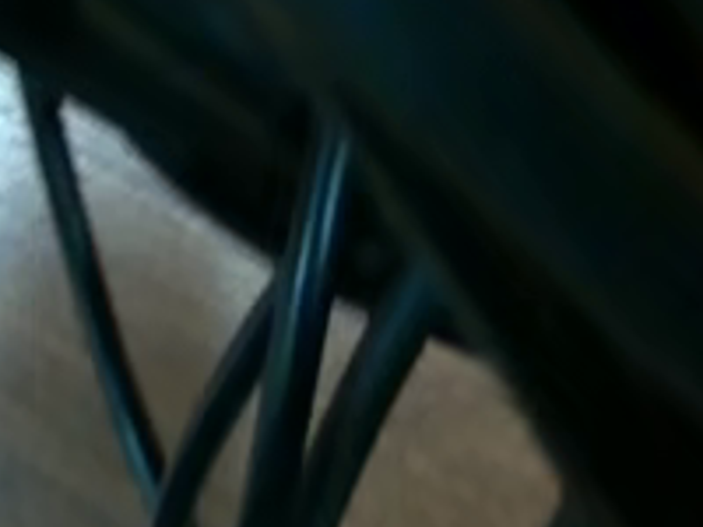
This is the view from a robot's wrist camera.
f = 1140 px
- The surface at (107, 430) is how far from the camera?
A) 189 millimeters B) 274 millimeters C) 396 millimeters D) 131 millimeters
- A)
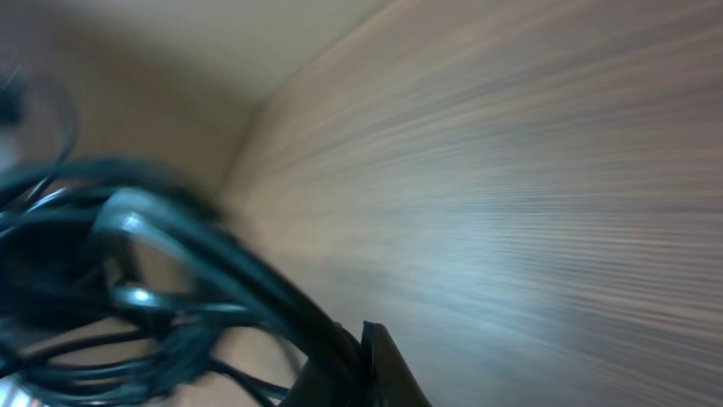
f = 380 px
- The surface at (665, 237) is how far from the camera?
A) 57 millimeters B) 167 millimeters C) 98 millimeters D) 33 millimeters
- B)
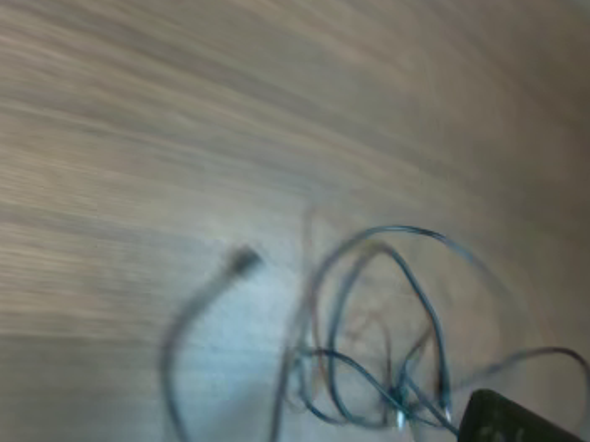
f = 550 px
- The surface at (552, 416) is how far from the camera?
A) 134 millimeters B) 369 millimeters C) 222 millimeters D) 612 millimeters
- D)
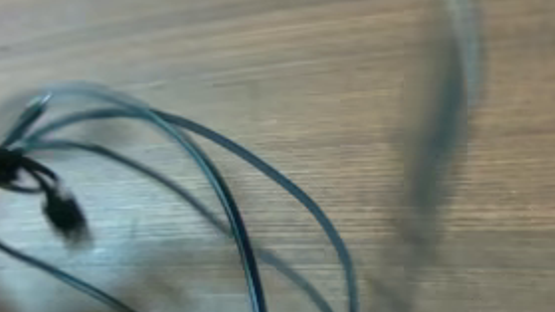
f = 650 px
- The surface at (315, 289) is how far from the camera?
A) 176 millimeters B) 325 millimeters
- B)
